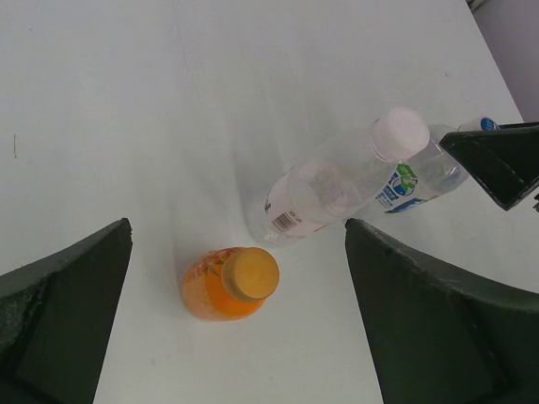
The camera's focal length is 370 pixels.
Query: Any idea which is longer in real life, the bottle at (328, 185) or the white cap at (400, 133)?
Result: bottle
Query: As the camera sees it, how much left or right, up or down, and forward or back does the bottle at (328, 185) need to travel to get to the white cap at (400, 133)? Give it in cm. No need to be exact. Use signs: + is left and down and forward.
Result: [-3, -3, -5]
